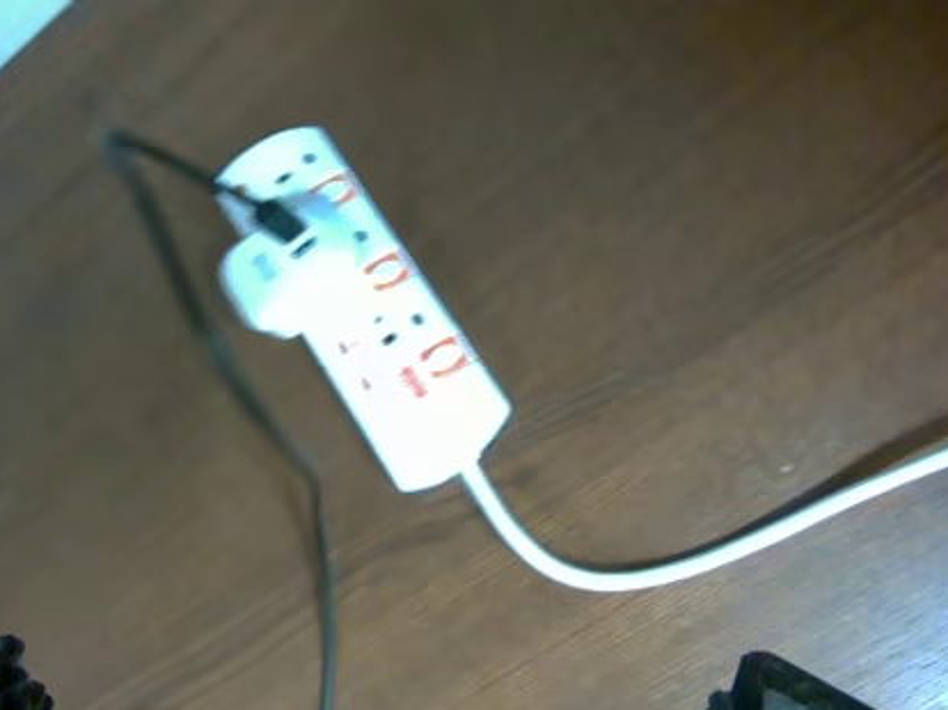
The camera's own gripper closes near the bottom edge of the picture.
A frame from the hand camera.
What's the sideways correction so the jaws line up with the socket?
right: 0.010 m
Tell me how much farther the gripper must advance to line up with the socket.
0.274 m
